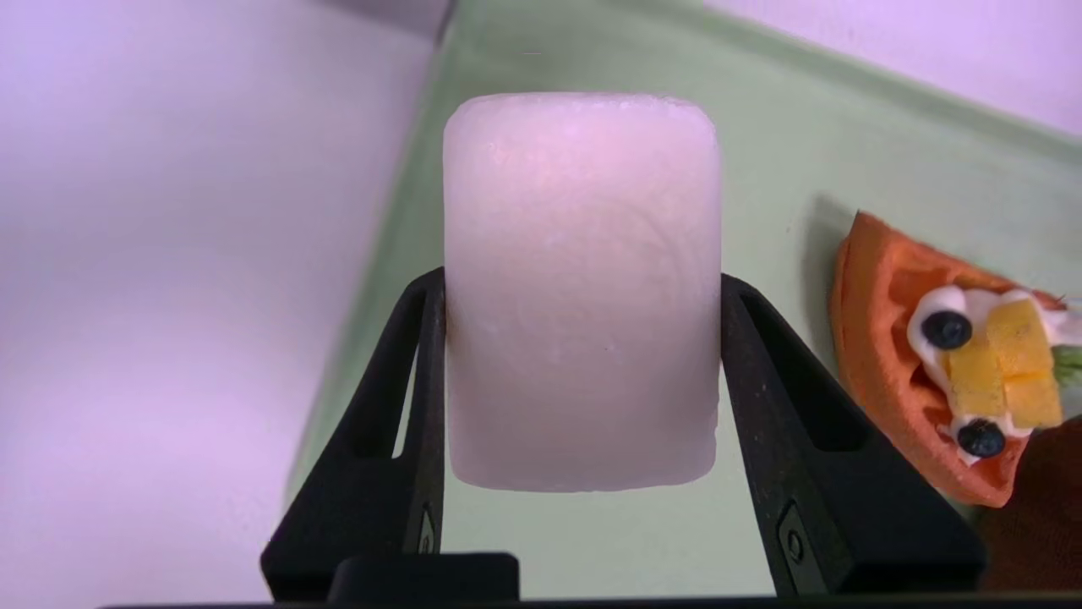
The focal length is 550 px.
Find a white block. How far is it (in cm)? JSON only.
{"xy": [584, 170], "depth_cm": 12.1}
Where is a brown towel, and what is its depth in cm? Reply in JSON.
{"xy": [1031, 531], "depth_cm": 19.8}
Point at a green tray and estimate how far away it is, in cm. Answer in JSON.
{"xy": [843, 138], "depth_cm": 22.6}
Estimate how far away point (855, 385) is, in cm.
20.5
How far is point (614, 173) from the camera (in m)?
0.12
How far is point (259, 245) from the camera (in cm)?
22.1
